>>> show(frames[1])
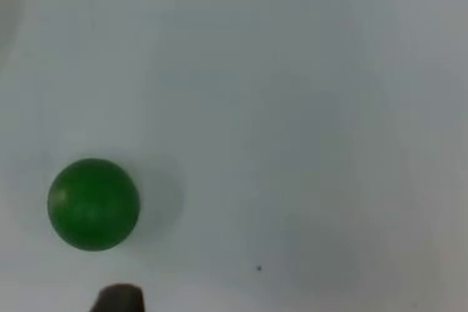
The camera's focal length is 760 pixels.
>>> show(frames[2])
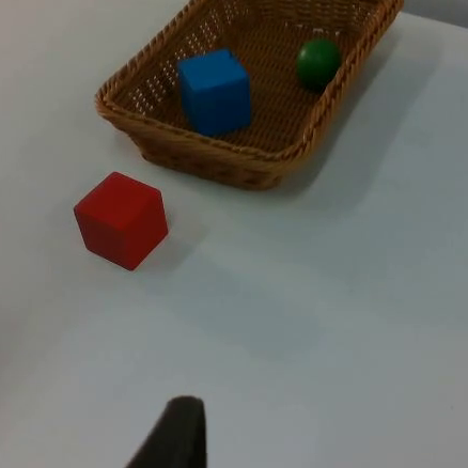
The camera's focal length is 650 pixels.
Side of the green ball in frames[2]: right.
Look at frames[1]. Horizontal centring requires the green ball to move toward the right.
